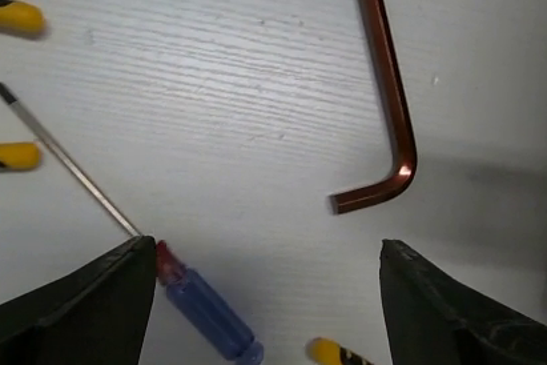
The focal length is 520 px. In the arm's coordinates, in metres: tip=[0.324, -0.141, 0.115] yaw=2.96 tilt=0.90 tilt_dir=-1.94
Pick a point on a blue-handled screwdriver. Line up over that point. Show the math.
Blue-handled screwdriver: at (208, 319)
Going straight down, the gripper lands at: (226, 225)
Gap right in the picture ≈ -0.009 m
Gap up in the picture ≈ -0.042 m
Picture right, in the arm's axes = (cos(yaw), sin(yaw)) = (cos(2.96), sin(2.96)) = (-0.984, 0.181)
Picture up, in the arm's axes = (-sin(yaw), cos(yaw)) = (-0.181, -0.984)
Move = gap right * picture right + gap up * picture up = -0.009 * (-0.984, 0.181) + (-0.042) * (-0.181, -0.984) = (0.016, 0.040) m
New position = tip + move = (0.324, -0.141) + (0.016, 0.040) = (0.340, -0.101) m
Length of the move = sqrt(0.016^2 + 0.040^2) = 0.043 m
Lined up to begin with (within 0.02 m)? 0.043 >= 0.02, so no
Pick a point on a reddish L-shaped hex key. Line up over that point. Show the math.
Reddish L-shaped hex key: at (381, 67)
Going straight down, the gripper lands at: (226, 225)
Gap right in the picture ≈ 0.073 m
Gap up in the picture ≈ 0.077 m
Picture right, in the arm's axes = (cos(yaw), sin(yaw)) = (cos(2.96), sin(2.96)) = (-0.984, 0.181)
Picture up, in the arm's axes = (-sin(yaw), cos(yaw)) = (-0.181, -0.984)
Move = gap right * picture right + gap up * picture up = 0.073 * (-0.984, 0.181) + 0.077 * (-0.181, -0.984) = (-0.086, -0.063) m
New position = tip + move = (0.324, -0.141) + (-0.086, -0.063) = (0.238, -0.204) m
Length of the move = sqrt((-0.086)^2 + (-0.063)^2) = 0.107 m
Lined up to begin with (within 0.02 m)? 0.107 >= 0.02, so no
